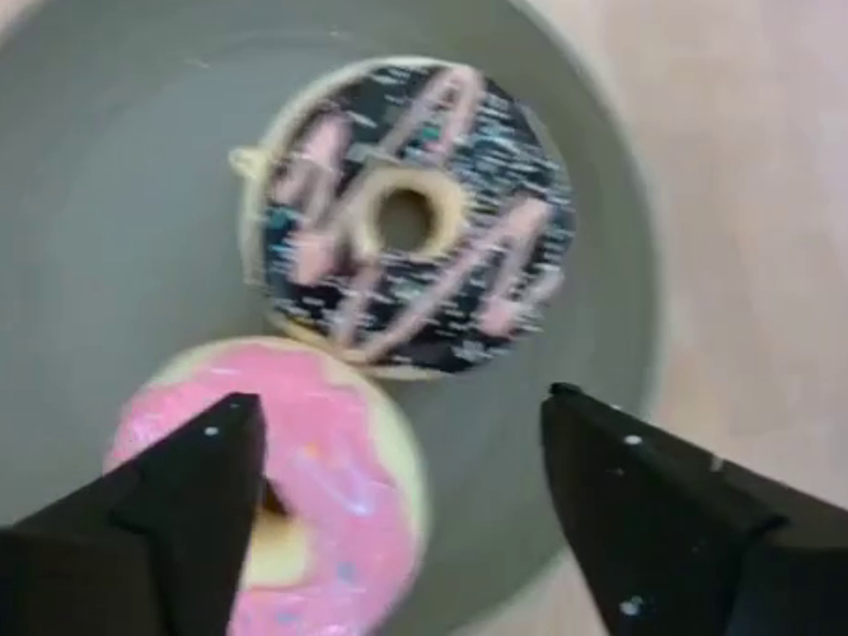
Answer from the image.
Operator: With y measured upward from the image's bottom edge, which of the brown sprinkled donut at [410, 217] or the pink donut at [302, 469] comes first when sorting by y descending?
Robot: the brown sprinkled donut
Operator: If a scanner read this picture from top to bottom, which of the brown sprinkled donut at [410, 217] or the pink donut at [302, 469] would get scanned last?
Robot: the pink donut
